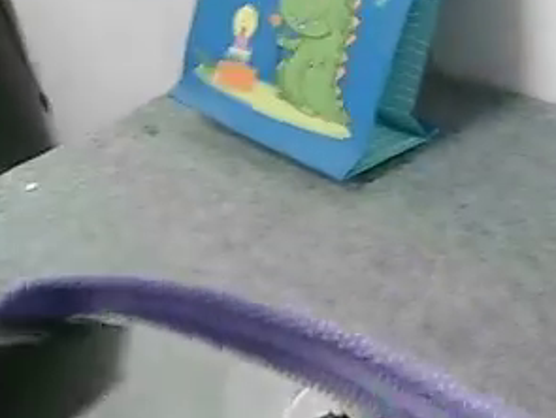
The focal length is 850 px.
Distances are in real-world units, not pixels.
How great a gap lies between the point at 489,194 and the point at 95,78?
0.793m

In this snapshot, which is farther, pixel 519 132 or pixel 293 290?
pixel 519 132

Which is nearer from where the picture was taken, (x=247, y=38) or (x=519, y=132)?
(x=519, y=132)

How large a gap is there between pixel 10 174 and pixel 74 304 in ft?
1.675

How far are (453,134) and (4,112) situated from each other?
108.7 centimetres

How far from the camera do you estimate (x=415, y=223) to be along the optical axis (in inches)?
18.48

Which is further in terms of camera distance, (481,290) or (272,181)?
(272,181)

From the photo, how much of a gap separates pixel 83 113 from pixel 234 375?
917 mm

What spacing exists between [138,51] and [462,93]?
53.8 cm

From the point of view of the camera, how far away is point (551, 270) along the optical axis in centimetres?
40.8

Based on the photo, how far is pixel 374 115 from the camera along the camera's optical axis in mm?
505

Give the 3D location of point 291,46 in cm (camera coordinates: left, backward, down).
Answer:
(-0.9, -56.3, -10.5)

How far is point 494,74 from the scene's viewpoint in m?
0.587

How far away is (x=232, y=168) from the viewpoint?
0.571 metres

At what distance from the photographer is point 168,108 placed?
2.220 ft

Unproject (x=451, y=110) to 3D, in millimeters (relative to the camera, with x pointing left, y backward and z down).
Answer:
(-117, -572, -68)

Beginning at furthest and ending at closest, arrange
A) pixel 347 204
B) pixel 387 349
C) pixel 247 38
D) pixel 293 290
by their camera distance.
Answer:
1. pixel 247 38
2. pixel 347 204
3. pixel 293 290
4. pixel 387 349

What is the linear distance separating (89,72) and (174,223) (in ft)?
2.280

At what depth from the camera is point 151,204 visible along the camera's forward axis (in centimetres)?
55.6

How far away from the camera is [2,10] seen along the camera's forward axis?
51.10 inches

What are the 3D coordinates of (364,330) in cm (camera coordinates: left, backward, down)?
(-4.1, -40.5, 5.8)

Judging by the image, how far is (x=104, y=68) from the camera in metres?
1.131

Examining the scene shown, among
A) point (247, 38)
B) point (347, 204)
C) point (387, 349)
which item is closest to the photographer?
point (387, 349)
